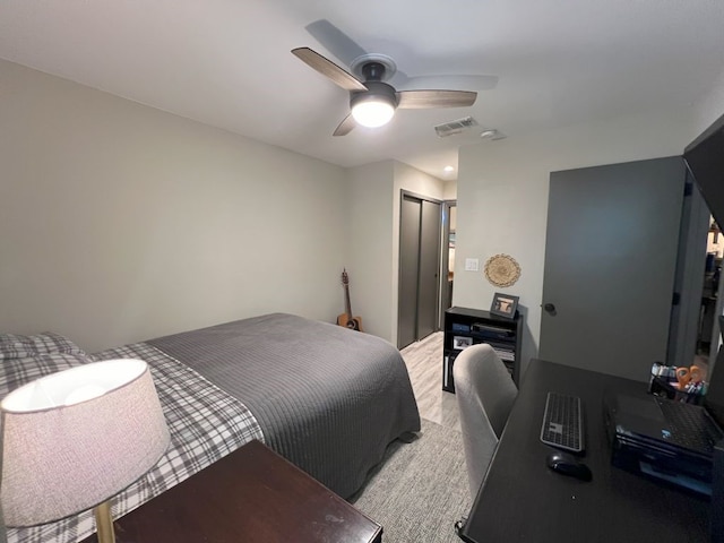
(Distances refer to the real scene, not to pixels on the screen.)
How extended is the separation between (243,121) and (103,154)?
1.00 m

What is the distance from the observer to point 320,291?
362 centimetres

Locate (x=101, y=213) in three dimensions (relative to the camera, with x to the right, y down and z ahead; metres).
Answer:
(-1.80, -0.40, 1.98)

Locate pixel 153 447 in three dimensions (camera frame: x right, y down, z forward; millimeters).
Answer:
(-400, 337, 548)

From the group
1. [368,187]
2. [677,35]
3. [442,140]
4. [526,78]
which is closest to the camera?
[677,35]

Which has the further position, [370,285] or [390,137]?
[370,285]

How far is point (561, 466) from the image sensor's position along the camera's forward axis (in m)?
0.83

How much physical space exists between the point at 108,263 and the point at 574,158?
12.2 ft

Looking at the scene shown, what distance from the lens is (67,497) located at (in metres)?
0.45

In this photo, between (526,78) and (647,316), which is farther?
(647,316)

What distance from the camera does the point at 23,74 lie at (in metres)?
1.67

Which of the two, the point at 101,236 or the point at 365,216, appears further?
the point at 365,216

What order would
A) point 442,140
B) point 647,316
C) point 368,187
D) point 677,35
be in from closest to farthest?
1. point 677,35
2. point 647,316
3. point 442,140
4. point 368,187

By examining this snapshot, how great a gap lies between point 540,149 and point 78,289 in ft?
12.3

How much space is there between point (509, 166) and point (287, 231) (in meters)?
2.34

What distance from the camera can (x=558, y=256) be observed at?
2.38 metres

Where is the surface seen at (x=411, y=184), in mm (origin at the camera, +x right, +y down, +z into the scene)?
(637, -1120, 3697)

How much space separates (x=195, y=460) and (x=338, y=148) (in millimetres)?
2852

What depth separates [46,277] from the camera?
5.90ft

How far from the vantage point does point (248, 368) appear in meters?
1.65

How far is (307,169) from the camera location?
3.33 m

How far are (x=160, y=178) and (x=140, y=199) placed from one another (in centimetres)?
23

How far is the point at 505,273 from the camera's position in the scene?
9.09ft
